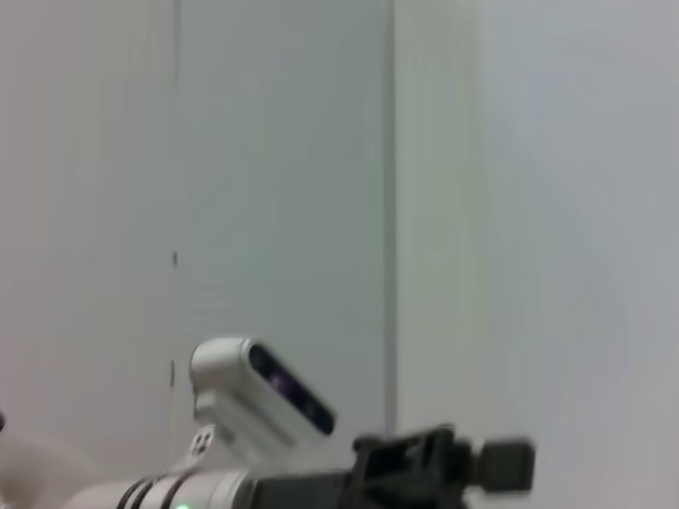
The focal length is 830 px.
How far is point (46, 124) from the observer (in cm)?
146.8

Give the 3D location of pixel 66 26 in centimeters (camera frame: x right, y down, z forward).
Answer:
(-47.7, -39.9, 148.3)

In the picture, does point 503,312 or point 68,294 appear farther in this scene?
point 68,294

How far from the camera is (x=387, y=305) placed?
4.917 feet

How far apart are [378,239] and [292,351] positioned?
0.25m

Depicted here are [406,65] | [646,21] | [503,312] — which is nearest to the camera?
[646,21]

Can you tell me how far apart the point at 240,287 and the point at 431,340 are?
393mm

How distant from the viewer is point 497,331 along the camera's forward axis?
1014mm

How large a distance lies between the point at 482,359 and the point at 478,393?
0.05 metres

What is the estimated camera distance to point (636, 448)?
733 mm

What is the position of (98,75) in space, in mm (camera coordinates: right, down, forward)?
(-422, -315, 1483)

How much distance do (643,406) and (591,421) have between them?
9.0 centimetres

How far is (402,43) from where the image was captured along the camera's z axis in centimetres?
141.5

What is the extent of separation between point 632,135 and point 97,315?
1003 mm

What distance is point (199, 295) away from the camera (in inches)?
58.00

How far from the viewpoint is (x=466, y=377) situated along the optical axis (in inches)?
43.83

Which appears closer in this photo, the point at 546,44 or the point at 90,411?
the point at 546,44

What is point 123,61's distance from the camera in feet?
4.89

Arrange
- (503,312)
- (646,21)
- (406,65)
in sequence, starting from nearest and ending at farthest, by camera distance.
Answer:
(646,21) → (503,312) → (406,65)

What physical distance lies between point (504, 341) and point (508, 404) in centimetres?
7.4

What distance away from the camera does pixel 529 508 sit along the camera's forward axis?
0.93 m

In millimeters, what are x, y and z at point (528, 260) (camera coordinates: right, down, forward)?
(214, 6, 938)
